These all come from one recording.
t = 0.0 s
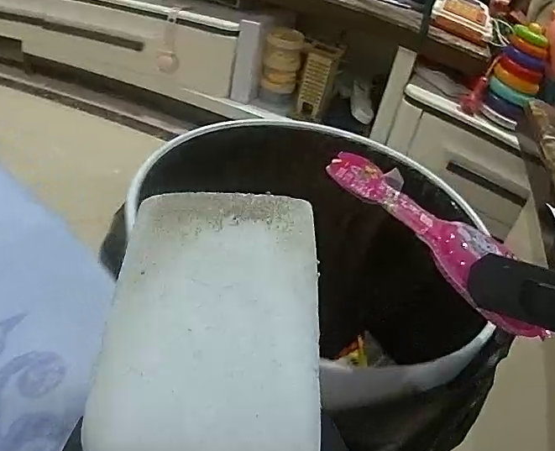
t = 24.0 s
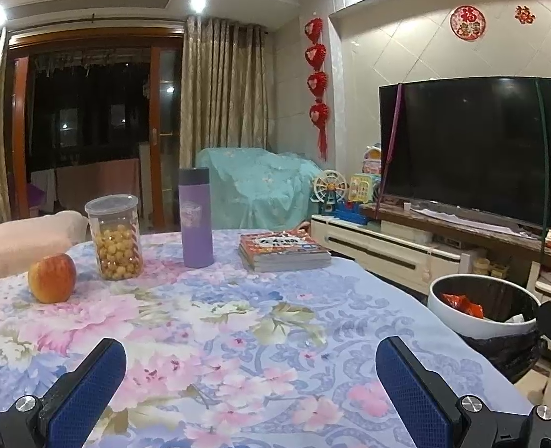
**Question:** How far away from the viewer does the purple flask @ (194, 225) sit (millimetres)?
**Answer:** 563 mm.

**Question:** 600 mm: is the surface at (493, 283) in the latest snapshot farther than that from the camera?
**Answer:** No.

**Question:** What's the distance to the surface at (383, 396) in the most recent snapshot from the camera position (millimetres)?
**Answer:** 236 mm.

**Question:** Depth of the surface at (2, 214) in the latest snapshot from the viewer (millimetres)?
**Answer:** 1805 mm.

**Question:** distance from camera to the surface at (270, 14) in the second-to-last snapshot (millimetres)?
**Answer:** 1224 mm.

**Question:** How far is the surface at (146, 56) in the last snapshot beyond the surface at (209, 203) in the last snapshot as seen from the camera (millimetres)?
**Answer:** 2168 mm.

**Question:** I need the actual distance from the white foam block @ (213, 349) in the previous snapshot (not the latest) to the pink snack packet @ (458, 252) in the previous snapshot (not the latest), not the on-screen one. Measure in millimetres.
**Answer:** 100 mm.

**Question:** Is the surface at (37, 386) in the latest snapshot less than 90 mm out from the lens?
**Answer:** No.

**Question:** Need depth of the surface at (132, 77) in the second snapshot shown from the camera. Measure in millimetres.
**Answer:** 2971 mm.

